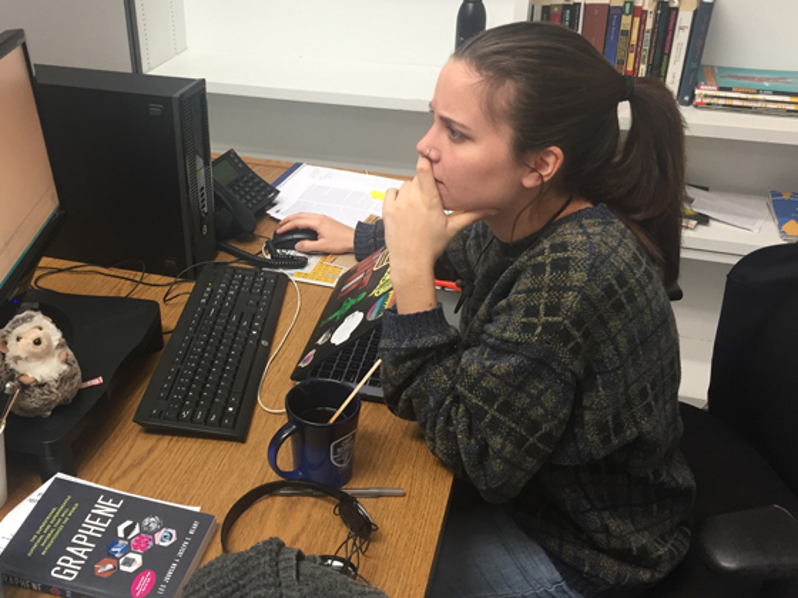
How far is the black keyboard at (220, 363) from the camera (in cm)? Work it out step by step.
Opposite edges: (234, 265), (187, 435)
True size across the view ~ 26.5 cm
Size in the image = sqrt((234 - 187)**2 + (435 - 265)**2) = 176 px
Focal length ~ 720 px
Depth = focal length * true size / size in the image = 720 * 26.5 / 176 = 108.4 cm
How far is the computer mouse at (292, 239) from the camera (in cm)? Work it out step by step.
Opposite edges: (272, 244), (317, 233)
True size across the view ~ 9.3 cm
Size in the image = sqrt((317 - 272)**2 + (244 - 233)**2) = 46 px
Depth = focal length * true size / size in the image = 720 * 9.3 / 46 = 145.6 cm
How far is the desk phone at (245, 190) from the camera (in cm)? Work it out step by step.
Opposite edges: (230, 149), (230, 239)
True size across the view ~ 19.7 cm
Size in the image = 239 - 149 = 90 px
Depth = focal length * true size / size in the image = 720 * 19.7 / 90 = 157.6 cm
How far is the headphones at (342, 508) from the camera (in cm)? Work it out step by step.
Opposite edges: (227, 512), (370, 540)
True size across the view ~ 16.8 cm
Size in the image = sqrt((370 - 227)**2 + (540 - 512)**2) = 146 px
Depth = focal length * true size / size in the image = 720 * 16.8 / 146 = 82.8 cm
